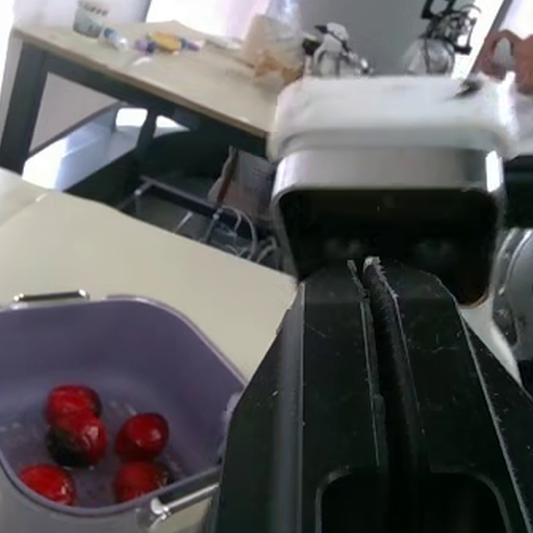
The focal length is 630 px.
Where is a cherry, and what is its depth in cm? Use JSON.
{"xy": [141, 438], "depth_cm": 35.2}
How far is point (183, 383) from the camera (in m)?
0.394
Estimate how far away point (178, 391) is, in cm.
39.6
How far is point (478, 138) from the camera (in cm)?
11.2
